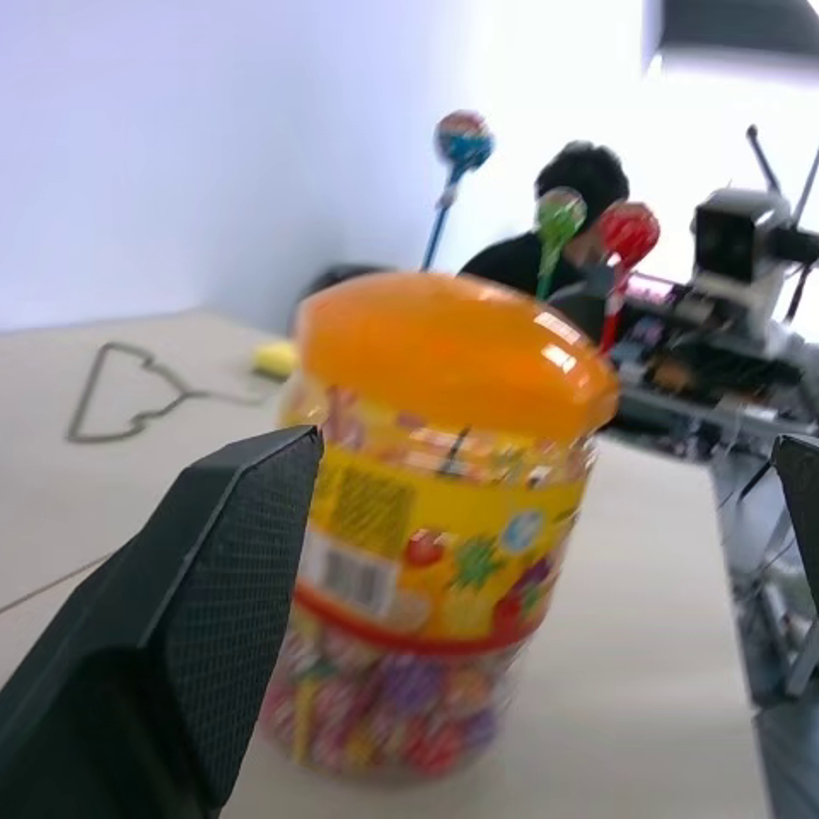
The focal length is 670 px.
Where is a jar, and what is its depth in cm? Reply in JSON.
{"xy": [437, 563], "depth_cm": 25.3}
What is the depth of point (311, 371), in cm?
26.6
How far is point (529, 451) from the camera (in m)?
0.25
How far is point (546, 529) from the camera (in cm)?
26.4
